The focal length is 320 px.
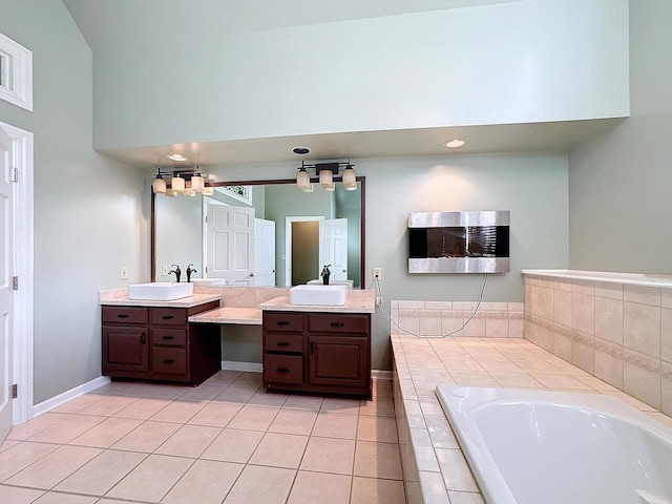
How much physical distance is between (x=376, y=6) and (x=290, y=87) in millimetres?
786

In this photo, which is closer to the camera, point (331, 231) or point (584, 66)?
point (584, 66)

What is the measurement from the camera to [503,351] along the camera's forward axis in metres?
2.44

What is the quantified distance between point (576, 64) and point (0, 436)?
14.2 ft

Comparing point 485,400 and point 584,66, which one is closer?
point 485,400

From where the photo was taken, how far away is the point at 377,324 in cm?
295

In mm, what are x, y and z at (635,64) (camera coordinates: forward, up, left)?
(1921, 1142, -1827)

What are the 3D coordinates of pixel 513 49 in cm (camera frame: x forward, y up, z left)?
(208, 134, -118)

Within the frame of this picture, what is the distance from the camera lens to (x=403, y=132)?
2.29 meters

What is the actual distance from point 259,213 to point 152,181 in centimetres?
122

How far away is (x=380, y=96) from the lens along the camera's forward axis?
2.23m

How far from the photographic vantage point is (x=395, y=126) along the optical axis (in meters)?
2.23

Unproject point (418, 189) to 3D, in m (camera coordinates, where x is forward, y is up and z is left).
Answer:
(2.86, 0.57, -0.75)

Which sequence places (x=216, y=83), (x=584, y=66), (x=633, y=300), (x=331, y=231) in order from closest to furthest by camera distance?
1. (x=633, y=300)
2. (x=584, y=66)
3. (x=216, y=83)
4. (x=331, y=231)

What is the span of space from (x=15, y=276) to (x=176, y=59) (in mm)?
1945

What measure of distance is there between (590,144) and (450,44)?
131 centimetres

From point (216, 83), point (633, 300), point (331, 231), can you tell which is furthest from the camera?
point (331, 231)

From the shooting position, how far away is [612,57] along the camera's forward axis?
1994mm

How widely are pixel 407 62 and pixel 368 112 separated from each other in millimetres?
423

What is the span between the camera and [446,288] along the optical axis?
2.85 metres

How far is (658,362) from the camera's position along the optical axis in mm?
1503

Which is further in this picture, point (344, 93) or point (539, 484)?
point (344, 93)

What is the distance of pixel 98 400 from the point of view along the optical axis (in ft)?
8.32
